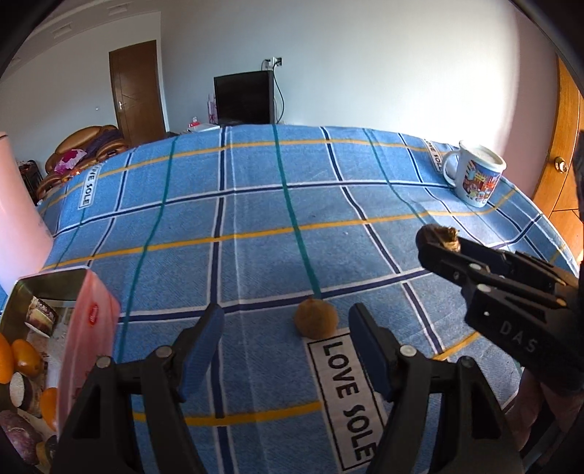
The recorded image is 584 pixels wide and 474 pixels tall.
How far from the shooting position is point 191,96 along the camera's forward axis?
7.357 ft

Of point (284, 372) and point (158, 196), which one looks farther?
point (158, 196)

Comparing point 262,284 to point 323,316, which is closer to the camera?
point 323,316

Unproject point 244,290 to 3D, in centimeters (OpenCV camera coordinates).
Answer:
(-3.2, 3.1, 16.5)

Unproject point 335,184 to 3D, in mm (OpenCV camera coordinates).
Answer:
(65, -86, 282)

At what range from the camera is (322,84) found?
3.583 feet

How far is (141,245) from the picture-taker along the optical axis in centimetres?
20.0

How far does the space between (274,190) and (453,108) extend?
1.077 metres

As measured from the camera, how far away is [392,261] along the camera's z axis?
190 mm

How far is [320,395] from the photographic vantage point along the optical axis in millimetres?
111

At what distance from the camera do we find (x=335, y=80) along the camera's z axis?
3.336 feet

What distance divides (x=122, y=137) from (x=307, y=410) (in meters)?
3.659

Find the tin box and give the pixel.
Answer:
(55, 288)

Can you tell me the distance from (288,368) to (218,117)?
2169mm

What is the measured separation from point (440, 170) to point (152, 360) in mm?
474

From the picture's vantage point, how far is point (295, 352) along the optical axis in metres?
0.132

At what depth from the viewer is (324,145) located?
30.4 cm

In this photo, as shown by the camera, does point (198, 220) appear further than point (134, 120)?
No
